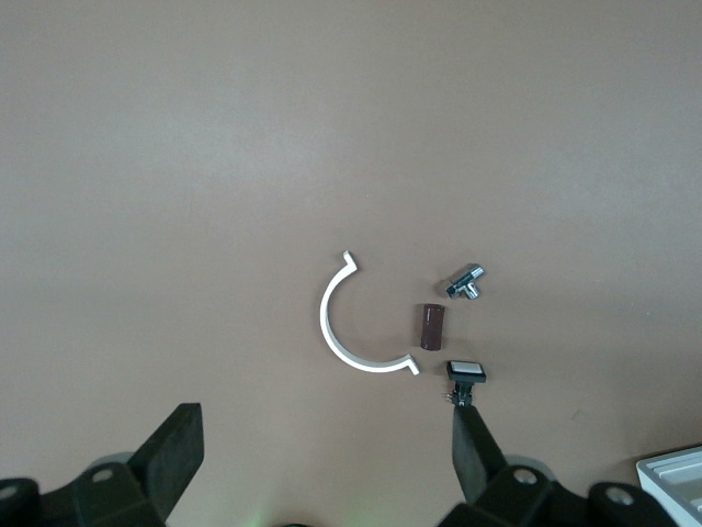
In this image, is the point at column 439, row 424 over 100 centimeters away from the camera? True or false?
False
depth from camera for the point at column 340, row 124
Approx. 58.0 centimeters
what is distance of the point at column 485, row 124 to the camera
Approx. 57.0 centimeters
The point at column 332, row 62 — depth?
Approx. 56.9 centimeters
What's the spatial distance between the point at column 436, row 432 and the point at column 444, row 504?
Approx. 12.1 centimeters
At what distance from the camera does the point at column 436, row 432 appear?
Approx. 63.4 centimeters
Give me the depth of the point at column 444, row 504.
Approx. 65.0 centimeters
